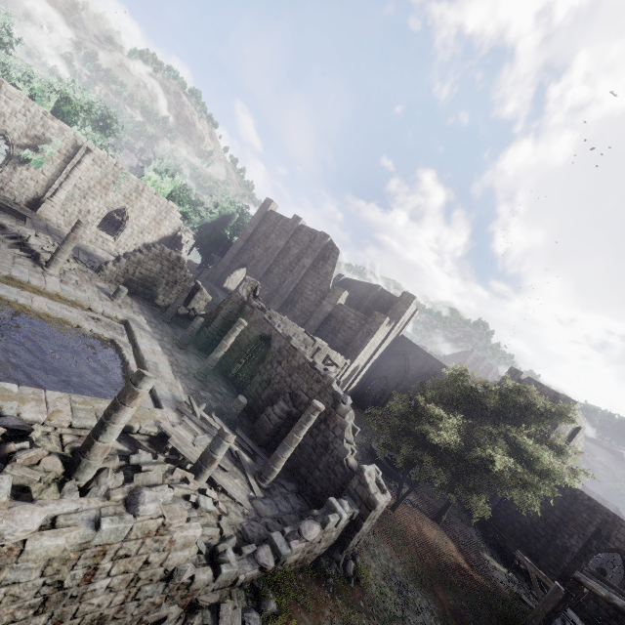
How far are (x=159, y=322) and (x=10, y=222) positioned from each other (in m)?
10.7

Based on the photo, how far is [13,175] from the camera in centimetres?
2291

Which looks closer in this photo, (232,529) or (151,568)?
(151,568)

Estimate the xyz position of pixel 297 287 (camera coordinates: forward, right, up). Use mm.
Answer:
(33438, -1620, 2665)

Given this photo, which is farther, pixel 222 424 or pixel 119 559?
pixel 222 424

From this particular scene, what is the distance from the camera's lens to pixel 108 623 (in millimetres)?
5895

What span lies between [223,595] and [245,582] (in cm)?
83

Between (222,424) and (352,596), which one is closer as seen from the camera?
(352,596)

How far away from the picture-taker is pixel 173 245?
1239 inches

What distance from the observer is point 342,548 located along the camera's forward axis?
1205 cm

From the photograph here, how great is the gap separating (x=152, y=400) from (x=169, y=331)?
863 centimetres

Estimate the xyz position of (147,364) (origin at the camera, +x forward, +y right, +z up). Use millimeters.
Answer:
(14078, -7413, -2354)

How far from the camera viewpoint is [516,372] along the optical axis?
30.9m

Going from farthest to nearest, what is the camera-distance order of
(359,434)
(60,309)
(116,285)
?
(359,434) > (116,285) > (60,309)

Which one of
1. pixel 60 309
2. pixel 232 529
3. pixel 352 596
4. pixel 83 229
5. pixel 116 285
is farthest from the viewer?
pixel 116 285

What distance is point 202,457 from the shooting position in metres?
9.75

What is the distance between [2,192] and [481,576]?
41492 millimetres

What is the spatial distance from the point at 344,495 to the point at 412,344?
26.6m

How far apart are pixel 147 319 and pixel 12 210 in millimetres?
11320

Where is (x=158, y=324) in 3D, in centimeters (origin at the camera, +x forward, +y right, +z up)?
(2041, -1004, -80)

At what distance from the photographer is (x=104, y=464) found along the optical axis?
8352mm

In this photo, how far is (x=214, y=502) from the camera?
9.70 meters

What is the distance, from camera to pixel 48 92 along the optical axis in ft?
83.9
